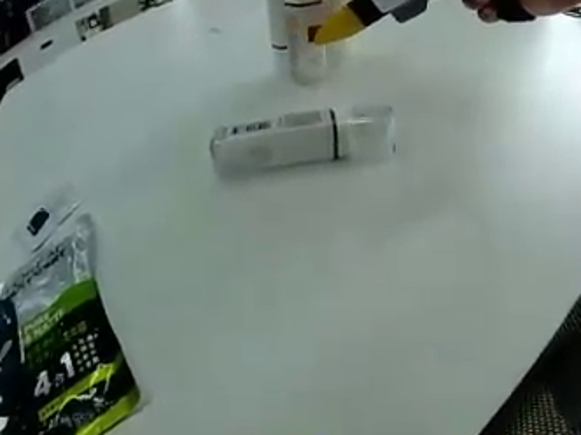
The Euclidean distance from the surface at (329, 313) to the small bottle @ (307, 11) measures 10.2 in.
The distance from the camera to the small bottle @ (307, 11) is 11.4 in.
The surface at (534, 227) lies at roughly 7.1 in from the camera.
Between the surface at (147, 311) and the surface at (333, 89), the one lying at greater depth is the surface at (333, 89).
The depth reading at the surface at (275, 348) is 6.2 in.
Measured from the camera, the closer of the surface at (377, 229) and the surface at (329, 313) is the surface at (329, 313).
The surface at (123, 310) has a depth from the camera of 7.4 in.
